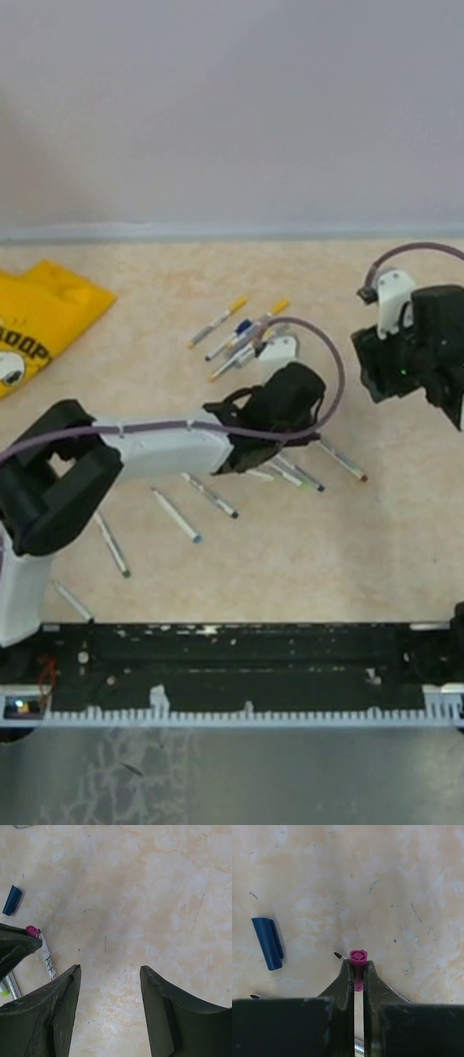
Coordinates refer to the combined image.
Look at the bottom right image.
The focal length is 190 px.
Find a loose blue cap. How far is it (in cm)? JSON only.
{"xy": [268, 943], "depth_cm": 14.3}
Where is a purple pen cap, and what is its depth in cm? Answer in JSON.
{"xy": [358, 957], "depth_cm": 13.0}
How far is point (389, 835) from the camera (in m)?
0.19
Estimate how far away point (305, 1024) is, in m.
0.03
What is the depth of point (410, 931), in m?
0.20
